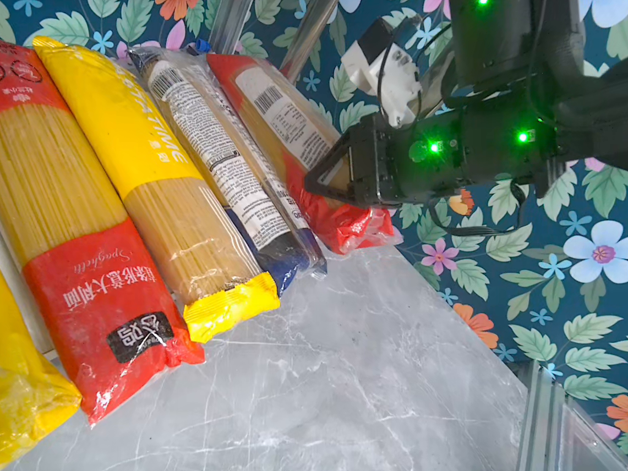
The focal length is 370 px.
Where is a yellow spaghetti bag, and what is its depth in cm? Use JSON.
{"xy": [216, 279], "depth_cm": 27.7}
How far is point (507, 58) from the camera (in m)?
0.225
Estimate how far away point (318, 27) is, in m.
0.428
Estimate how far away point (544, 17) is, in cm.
21.2
